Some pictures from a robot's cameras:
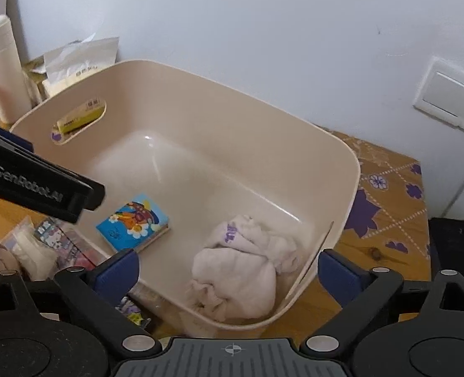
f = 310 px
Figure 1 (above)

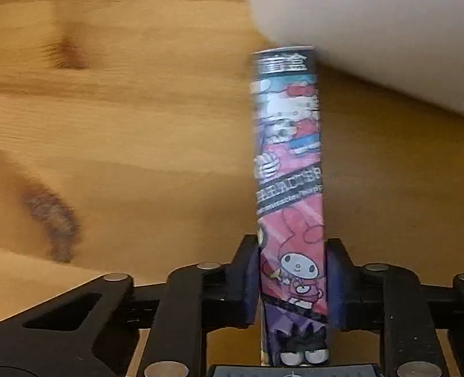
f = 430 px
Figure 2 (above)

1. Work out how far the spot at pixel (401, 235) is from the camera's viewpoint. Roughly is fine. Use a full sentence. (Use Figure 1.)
Seen from the camera, the spot at pixel (401, 235) lies at a depth of 34 cm.
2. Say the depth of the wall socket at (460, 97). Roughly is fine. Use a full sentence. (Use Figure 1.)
The depth of the wall socket at (460, 97) is 35 cm.
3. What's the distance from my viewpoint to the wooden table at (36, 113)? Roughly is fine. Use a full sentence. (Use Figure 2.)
The scene depth at the wooden table at (36, 113) is 21 cm.
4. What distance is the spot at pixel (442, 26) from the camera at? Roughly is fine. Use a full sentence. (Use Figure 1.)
The camera sees the spot at pixel (442, 26) at a depth of 30 cm.
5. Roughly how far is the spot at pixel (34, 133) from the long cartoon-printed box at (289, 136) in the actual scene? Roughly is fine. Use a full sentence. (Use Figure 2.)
The Euclidean distance from the spot at pixel (34, 133) to the long cartoon-printed box at (289, 136) measures 14 cm.
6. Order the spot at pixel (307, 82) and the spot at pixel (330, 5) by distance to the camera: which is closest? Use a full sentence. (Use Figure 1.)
Comparing how far the spot at pixel (307, 82) and the spot at pixel (330, 5) are from the camera, the nearer is the spot at pixel (330, 5).
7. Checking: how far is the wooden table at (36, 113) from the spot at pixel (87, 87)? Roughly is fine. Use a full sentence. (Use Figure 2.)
Taking depth into account, the wooden table at (36, 113) and the spot at pixel (87, 87) are 3 cm apart.
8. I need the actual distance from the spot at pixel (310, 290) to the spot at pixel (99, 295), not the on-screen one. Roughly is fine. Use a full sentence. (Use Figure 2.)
A straight line from the spot at pixel (310, 290) to the spot at pixel (99, 295) would be 6 cm long.
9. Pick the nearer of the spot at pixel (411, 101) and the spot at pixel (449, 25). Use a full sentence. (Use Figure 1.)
Comparing the spot at pixel (411, 101) and the spot at pixel (449, 25), the smaller distance from the camera belongs to the spot at pixel (449, 25).
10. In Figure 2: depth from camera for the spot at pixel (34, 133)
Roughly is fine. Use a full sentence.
Measured from the camera, the spot at pixel (34, 133) is 20 cm away.
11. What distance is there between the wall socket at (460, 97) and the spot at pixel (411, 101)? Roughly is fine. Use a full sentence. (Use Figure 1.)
distance from the wall socket at (460, 97) to the spot at pixel (411, 101) is roughly 8 cm
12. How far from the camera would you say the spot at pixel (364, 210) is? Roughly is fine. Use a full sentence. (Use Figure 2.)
The picture puts the spot at pixel (364, 210) at a depth of 17 cm.
